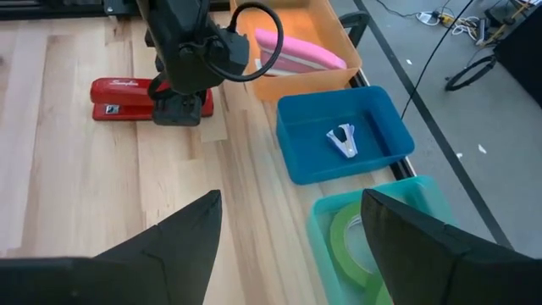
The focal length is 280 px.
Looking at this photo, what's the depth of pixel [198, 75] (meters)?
0.26
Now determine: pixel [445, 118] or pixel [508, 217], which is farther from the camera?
pixel [445, 118]
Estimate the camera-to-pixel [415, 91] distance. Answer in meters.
1.73
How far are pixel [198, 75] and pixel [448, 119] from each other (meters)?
1.81
